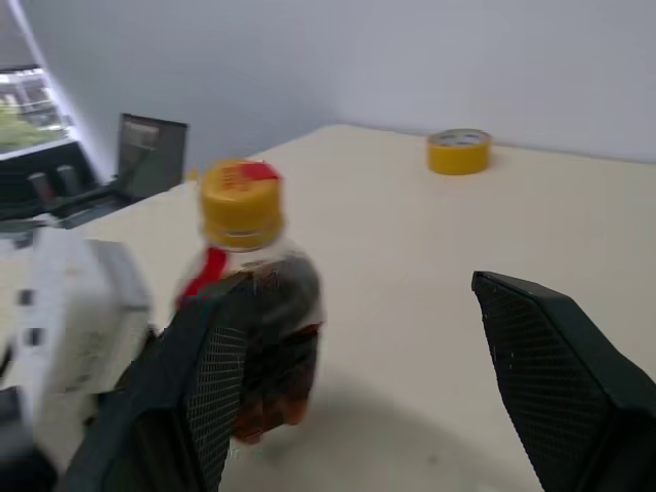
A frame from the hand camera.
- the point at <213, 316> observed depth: 7.5 centimetres
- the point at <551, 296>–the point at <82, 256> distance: 12.1 centimetres
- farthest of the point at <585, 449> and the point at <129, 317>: the point at <129, 317>
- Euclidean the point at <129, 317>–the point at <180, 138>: 87.2 centimetres
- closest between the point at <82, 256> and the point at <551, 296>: the point at <551, 296>
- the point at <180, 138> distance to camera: 90.5 centimetres
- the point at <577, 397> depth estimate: 6.3 centimetres
